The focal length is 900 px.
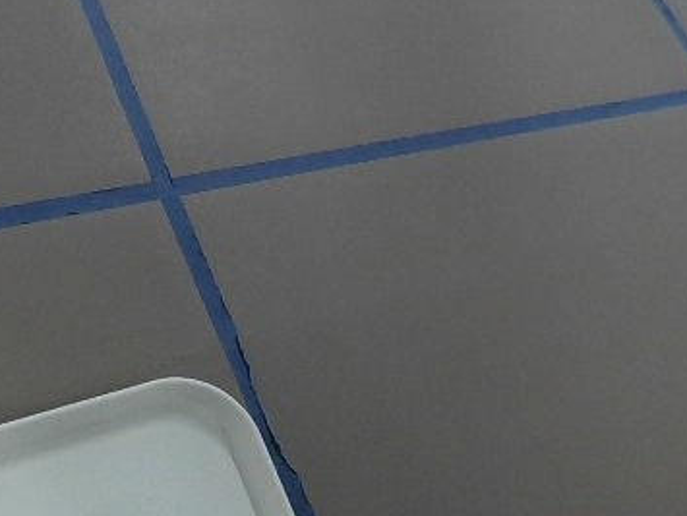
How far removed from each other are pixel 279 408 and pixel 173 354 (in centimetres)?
5.2

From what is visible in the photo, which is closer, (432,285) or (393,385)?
(393,385)

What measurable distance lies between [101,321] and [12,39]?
5.88 inches

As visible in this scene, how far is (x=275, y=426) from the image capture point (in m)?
0.380

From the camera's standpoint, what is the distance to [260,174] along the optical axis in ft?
1.452

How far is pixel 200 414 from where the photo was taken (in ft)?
1.194

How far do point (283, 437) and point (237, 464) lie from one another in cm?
2.6

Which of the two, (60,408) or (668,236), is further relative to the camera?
(668,236)

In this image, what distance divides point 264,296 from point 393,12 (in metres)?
0.214

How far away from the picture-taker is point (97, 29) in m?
0.443

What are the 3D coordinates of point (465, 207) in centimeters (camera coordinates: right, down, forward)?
(6.3, -2.6, 48.8)

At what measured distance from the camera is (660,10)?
2.138 ft

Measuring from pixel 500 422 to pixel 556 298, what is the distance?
8.5 cm

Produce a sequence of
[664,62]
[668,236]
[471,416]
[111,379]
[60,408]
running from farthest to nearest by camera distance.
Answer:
[664,62], [668,236], [471,416], [111,379], [60,408]

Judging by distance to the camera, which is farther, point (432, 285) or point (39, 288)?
point (432, 285)

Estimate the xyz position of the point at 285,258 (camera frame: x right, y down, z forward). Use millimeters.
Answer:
(-27, 0, 425)

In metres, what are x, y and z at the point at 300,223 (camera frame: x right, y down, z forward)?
(-0.021, -0.017, 0.438)

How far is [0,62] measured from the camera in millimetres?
411

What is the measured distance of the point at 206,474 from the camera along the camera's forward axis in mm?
354

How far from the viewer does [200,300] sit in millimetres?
394

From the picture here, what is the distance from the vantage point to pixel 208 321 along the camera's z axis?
391mm

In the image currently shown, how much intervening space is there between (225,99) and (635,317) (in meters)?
0.246

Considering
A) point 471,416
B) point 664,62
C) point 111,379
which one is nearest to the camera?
point 111,379
